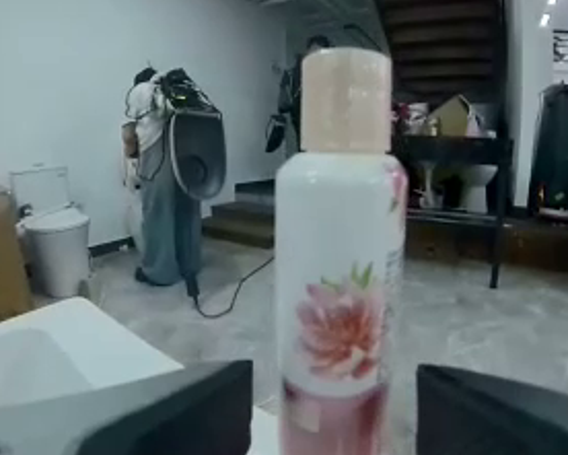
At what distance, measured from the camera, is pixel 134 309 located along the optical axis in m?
1.556

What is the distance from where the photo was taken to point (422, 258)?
79.10 inches

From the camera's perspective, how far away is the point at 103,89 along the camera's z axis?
2.116 meters

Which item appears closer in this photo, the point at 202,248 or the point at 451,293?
the point at 451,293

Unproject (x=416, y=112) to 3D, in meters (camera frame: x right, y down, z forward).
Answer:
(1.139, -1.021, 2.451)

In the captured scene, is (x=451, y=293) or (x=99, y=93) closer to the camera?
(x=451, y=293)

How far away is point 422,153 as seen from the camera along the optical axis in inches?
60.82

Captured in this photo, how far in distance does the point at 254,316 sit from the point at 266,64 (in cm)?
290.9

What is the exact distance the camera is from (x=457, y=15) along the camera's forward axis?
237.0 cm

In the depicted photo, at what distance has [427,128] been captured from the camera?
188.0 cm

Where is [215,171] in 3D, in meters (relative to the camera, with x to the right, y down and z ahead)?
(-0.374, -0.295, 1.673)

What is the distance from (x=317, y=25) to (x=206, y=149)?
3357mm

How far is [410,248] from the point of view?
84.61 inches

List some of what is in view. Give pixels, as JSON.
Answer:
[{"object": "bottle", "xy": [336, 307]}]

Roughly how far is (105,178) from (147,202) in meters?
0.891

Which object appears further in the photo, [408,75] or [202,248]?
[408,75]

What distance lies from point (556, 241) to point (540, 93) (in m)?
1.126

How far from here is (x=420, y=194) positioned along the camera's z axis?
1.989 metres
